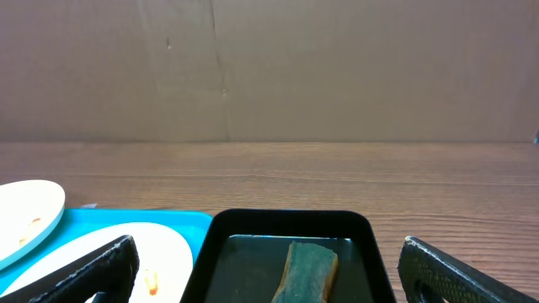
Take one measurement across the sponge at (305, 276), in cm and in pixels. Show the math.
True span ≈ 4.9 cm
Edge pixels: (284, 270), (331, 285)
Span in the image = √((331 − 284)² + (285 − 270)²) = 49 px
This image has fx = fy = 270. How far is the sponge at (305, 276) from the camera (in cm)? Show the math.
Depth = focal length × true span ÷ span in the image = 270 × 4.9 ÷ 49 = 27.0 cm
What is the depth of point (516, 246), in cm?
32.0
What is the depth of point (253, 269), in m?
0.305
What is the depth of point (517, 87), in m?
0.520
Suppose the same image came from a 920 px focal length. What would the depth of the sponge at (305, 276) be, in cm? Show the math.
Depth = focal length × true span ÷ span in the image = 920 × 4.9 ÷ 49 = 92.0 cm
